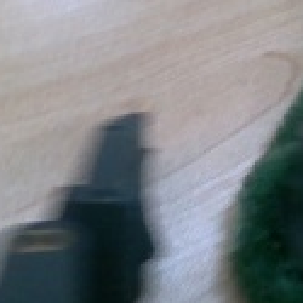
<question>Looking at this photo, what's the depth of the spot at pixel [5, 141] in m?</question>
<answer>0.120 m</answer>
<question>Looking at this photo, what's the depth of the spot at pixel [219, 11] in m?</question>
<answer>0.141 m</answer>
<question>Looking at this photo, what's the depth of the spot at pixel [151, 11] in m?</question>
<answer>0.140 m</answer>
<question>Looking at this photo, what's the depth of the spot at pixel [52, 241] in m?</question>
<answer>0.072 m</answer>
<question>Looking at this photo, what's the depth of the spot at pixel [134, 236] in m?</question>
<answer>0.076 m</answer>
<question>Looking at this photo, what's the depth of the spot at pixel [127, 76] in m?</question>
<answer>0.130 m</answer>
